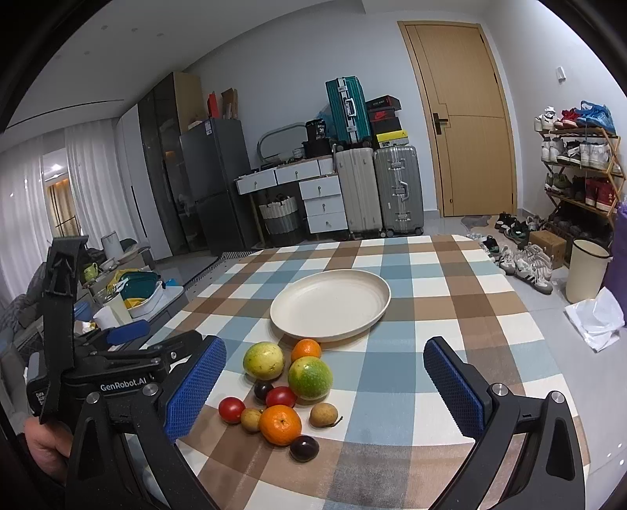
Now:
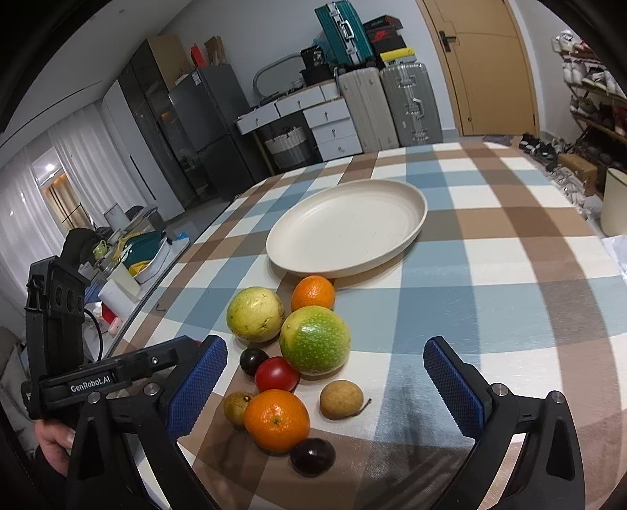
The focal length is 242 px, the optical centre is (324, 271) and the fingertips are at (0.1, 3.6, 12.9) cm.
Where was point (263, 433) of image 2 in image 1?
[273, 429]
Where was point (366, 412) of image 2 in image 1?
[339, 425]
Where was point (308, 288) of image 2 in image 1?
[305, 346]
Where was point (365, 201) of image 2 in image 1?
[346, 287]
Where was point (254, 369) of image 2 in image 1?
[265, 394]
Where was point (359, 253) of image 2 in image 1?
[339, 326]
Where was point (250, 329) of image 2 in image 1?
[263, 369]
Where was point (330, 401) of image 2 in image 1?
[318, 413]
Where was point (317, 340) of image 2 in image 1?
[316, 374]
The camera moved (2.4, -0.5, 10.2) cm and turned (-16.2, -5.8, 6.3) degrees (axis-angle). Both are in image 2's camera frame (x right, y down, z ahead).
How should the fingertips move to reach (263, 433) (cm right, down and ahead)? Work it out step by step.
Same point in image 1: (273, 429)
Lens distortion: too large to triangulate
Depth by eye ≈ 11.4 cm
Right of the camera ≈ -3.6 cm
Down from the camera ≈ 9.4 cm
From the fingertips = (right, down, depth) - fingertips = (-3.6, 9.4, 11.4) - (0.1, 3.6, 12.9) = (-3.7, 5.8, -1.5) cm
Between the fingers? no
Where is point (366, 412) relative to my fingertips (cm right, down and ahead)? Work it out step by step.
Same point in image 1: (339, 425)
Lens distortion: too large to triangulate
Depth by eye ≈ 13.6 cm
Right of the camera ≈ 2.7 cm
Down from the camera ≈ 9.1 cm
From the fingertips = (right, down, depth) - fingertips = (2.7, 9.1, 13.6) - (0.1, 3.6, 12.9) = (2.6, 5.5, 0.7) cm
Between the fingers? no
